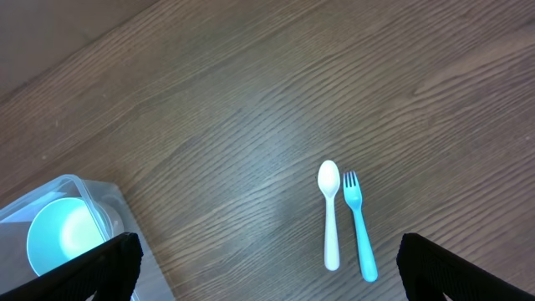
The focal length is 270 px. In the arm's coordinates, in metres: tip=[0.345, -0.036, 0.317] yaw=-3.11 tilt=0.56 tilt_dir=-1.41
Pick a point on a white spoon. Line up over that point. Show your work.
White spoon: pixel (328, 175)
Spot straight below the gripper: (282, 198)
Error right in the image ≈ 0.068 m
Error up in the image ≈ 0.036 m
Image right, in the arm's axes = (cos(yaw), sin(yaw)) = (cos(-3.11), sin(-3.11)) = (-1.000, -0.032)
Image up, in the arm's axes = (-sin(yaw), cos(yaw)) = (0.032, -1.000)
Move = error right * image right + error up * image up = 0.068 * (-1.000, -0.032) + 0.036 * (0.032, -1.000) = (-0.067, -0.038) m
Target = tip + move = (0.345, -0.036) + (-0.067, -0.038) = (0.278, -0.074) m
Length of the move = sqrt((-0.067)^2 + (-0.038)^2) = 0.077 m
Lined up before moving (within 0.02 m)? 0.077 >= 0.02, so no
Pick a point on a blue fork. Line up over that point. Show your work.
Blue fork: pixel (352, 188)
Spot straight below the gripper: (282, 198)
Error right in the image ≈ 0.105 m
Error up in the image ≈ 0.016 m
Image right, in the arm's axes = (cos(yaw), sin(yaw)) = (cos(-3.11), sin(-3.11)) = (-1.000, -0.032)
Image up, in the arm's axes = (-sin(yaw), cos(yaw)) = (0.032, -1.000)
Move = error right * image right + error up * image up = 0.105 * (-1.000, -0.032) + 0.016 * (0.032, -1.000) = (-0.104, -0.019) m
Target = tip + move = (0.345, -0.036) + (-0.104, -0.019) = (0.241, -0.055) m
Length of the move = sqrt((-0.104)^2 + (-0.019)^2) = 0.106 m
Lined up before moving (within 0.02 m)? 0.106 >= 0.02, so no
